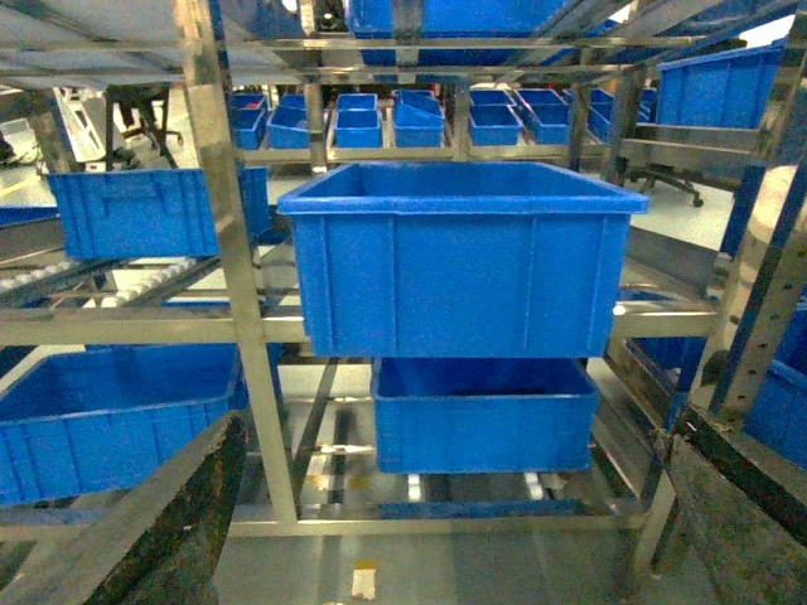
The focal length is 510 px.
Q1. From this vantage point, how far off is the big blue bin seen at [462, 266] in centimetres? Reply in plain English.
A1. Approximately 50.7 cm.

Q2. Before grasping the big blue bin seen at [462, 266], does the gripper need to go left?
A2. no

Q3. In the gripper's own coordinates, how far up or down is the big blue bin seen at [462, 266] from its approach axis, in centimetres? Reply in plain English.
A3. It's 14.7 cm down.

